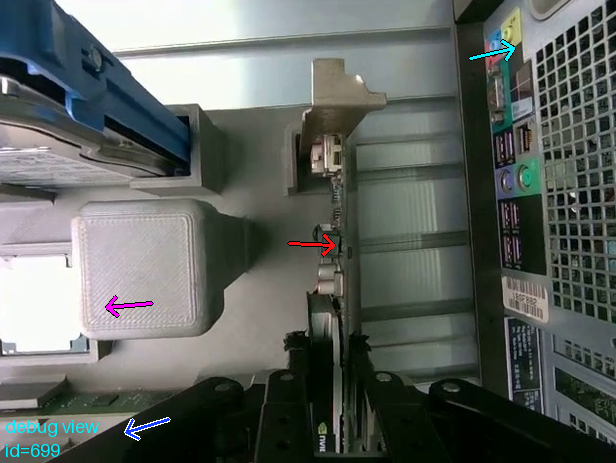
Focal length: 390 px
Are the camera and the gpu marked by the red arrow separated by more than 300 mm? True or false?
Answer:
False.
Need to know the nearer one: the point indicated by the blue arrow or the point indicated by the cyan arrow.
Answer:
point indicated by the blue arrow
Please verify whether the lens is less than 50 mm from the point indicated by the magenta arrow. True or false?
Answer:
False.
